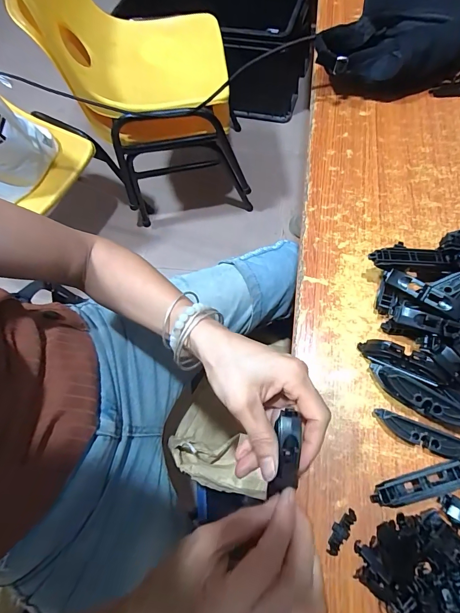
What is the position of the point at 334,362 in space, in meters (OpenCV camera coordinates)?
(0.104, 0.054, 0.329)

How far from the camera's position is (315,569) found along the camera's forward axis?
0.684 feet

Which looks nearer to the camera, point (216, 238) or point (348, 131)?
point (348, 131)

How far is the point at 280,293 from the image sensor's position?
547 millimetres

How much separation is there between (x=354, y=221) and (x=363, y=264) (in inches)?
2.22

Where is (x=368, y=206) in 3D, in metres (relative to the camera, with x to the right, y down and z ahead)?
(0.166, -0.119, 0.383)

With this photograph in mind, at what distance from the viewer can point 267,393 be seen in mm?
252

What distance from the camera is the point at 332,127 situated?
0.43 metres

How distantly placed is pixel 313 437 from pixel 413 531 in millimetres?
122

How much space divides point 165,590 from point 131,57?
0.99 m

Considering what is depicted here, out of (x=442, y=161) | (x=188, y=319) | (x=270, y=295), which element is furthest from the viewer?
(x=270, y=295)

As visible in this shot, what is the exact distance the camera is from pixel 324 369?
32.9 cm

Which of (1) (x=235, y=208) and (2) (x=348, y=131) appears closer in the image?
(2) (x=348, y=131)

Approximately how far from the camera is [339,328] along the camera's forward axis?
1.115ft

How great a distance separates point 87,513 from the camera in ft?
1.31

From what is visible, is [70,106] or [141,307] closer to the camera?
[141,307]

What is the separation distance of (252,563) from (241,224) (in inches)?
38.74

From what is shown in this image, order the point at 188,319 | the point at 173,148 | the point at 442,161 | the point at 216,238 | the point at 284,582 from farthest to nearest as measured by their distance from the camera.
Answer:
the point at 216,238, the point at 173,148, the point at 442,161, the point at 188,319, the point at 284,582

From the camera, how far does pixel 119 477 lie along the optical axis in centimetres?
42.0

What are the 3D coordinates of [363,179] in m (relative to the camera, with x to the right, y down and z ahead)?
(0.167, -0.158, 0.398)

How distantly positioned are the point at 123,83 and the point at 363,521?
0.97 metres

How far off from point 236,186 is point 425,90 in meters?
0.64

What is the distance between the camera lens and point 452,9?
0.44 meters
